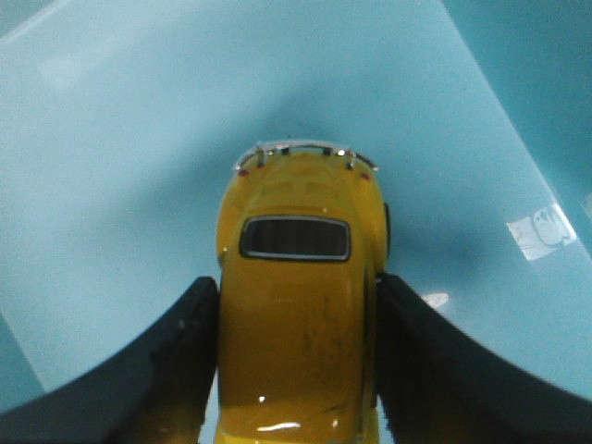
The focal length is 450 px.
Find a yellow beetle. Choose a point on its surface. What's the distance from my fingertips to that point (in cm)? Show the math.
Where the fingertips would meet: pixel (295, 333), depth ≈ 11.6 cm
Yellow beetle: pixel (302, 240), depth ≈ 10.9 cm
Ahead = object depth − fingertip depth = 10.9 − 11.6 = -0.7 cm
Right of the fingertips ≈ 0.2 cm
Down from the fingertips ≈ -2.4 cm
Total distance = √(ahead² + right² + down²) = √((-0.7)² + 0.2² + (-2.4)²) = 2.5 cm
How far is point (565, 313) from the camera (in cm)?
17.2
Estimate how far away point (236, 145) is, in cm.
18.1
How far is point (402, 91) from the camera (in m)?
0.174
